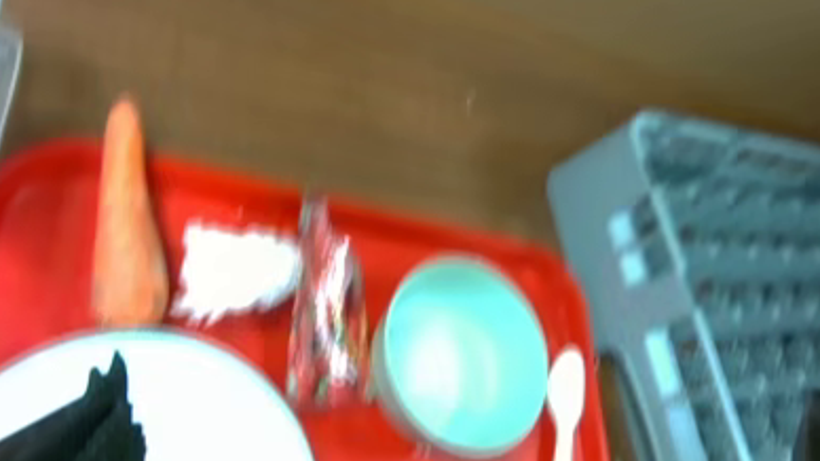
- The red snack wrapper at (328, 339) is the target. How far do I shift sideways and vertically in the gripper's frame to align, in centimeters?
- left: 8.6 cm; down: 20.0 cm
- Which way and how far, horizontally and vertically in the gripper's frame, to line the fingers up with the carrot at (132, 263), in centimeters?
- left: 17.5 cm; down: 12.3 cm
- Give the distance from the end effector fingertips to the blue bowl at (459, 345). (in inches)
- 15.4 in
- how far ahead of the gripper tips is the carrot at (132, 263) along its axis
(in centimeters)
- 22.9 cm
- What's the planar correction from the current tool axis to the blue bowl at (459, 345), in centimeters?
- left: 0.7 cm; down: 24.0 cm
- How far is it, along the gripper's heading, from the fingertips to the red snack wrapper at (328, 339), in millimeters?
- 265 mm
